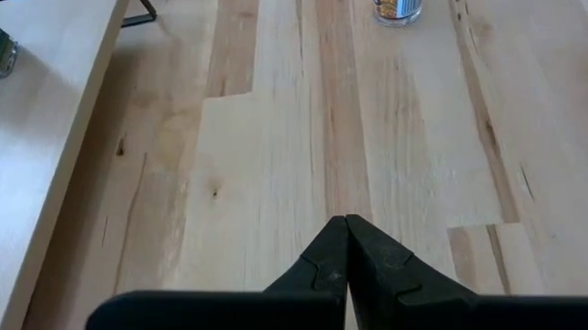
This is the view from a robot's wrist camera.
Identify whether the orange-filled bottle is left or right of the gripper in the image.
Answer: Right!
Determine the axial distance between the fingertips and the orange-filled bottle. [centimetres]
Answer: 19.5 centimetres or so.
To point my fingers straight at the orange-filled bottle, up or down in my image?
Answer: Up.
